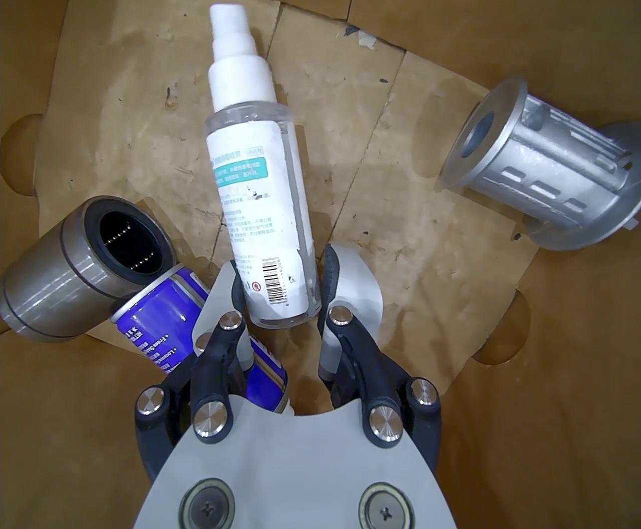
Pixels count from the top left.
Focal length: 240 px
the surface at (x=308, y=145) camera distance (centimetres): 12.0
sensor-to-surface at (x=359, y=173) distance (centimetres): 12.2
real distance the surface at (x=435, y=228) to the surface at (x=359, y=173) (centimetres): 5.1
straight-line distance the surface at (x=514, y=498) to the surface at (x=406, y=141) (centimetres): 17.2
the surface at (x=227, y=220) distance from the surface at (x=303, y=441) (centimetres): 8.5
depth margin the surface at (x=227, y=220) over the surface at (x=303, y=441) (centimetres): 5.1
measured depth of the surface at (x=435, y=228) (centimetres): 12.6
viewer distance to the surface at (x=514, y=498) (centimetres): 9.2
